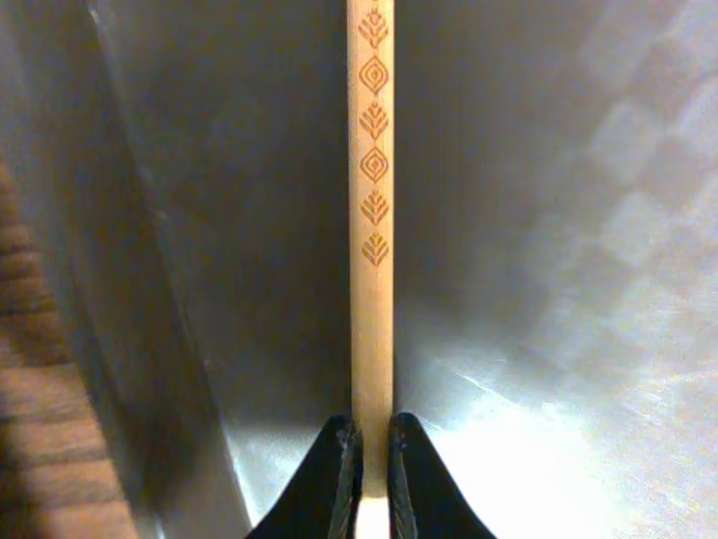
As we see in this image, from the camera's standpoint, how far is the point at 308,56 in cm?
8.7

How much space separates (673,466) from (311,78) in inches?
4.46

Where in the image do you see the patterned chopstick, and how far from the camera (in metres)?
[370,225], 0.089 metres

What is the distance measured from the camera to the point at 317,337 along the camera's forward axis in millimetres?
98

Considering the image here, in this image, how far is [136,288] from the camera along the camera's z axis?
0.301 feet

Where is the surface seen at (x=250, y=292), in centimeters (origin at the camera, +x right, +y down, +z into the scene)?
(-2.1, 0.5, 9.5)

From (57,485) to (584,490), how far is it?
0.112m

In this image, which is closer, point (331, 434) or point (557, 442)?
point (331, 434)

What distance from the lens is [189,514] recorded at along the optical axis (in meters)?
0.101

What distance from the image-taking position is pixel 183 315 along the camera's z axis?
3.71 inches

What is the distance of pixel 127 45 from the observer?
8.5cm

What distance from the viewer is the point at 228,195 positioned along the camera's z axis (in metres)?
0.091

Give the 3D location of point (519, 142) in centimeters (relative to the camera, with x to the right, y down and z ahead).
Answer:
(3.0, -2.4, 9.1)

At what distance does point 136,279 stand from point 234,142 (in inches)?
1.23

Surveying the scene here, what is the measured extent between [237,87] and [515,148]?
0.053m

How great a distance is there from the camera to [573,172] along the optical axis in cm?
9.3
